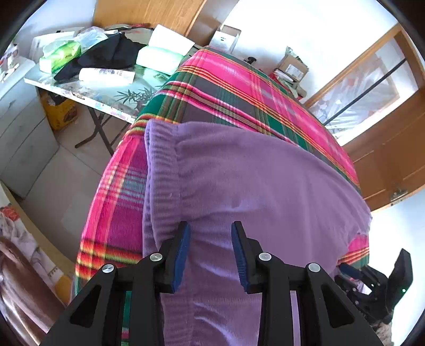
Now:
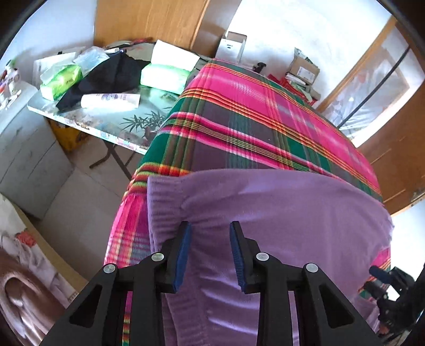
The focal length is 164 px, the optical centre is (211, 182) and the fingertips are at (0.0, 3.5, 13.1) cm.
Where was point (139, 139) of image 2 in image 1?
[132, 110]
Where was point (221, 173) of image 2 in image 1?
[211, 126]
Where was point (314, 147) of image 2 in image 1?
[293, 128]
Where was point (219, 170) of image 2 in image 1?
[209, 123]
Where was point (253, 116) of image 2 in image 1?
[238, 94]
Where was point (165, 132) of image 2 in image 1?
[162, 93]
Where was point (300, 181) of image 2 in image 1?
[277, 147]
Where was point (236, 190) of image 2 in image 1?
[224, 141]
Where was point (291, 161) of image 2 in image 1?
[270, 133]
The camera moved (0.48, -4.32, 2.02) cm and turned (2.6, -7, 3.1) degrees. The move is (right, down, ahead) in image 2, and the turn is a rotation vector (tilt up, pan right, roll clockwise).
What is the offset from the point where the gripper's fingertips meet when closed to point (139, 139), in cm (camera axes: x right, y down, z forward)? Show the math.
In image 1: (132, 110)
Lens distortion: too large to triangulate
Depth ≈ 29.4 cm
Right of the camera ≈ -14.2 cm
Down from the camera ≈ -8.5 cm
From the fingertips = (right, down, depth) - fingertips = (-14.2, -8.5, 29.4) - (0.0, 3.5, 13.1) = (-14.2, -12.0, 16.3) cm
Between the fingers? no
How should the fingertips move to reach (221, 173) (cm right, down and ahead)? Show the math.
In image 1: (211, 126)
Lens distortion: small
Without the rotation = (211, 126) rotated by (-2.6, 7, -3.1) degrees = (228, 133)
Shift in y = 133 - 173 = -40 px
Pixels from centre = 133 - 182 = -49 px
Depth = (focal length * move down - pixels from centre * move ahead) / shift = (164 * (-4.32) - (-49) * 2.02) / (-40) = (-708.48 - (-98.98)) / (-40) = -609.5 / (-40) = 15.2 cm
Right of the camera = (x - centre x) * depth / focal length = (221 - 211) * 15.2 / 164 = 0.9 cm
Down from the camera = (y - centre y) * depth / focal length = (173 - 182) * 15.2 / 164 = -0.8 cm
From the fingertips = (right, down, depth) - fingertips = (0.9, -0.8, 15.2) - (0.0, 3.5, 13.1) = (0.9, -4.3, 2.1) cm
Between the fingers? no
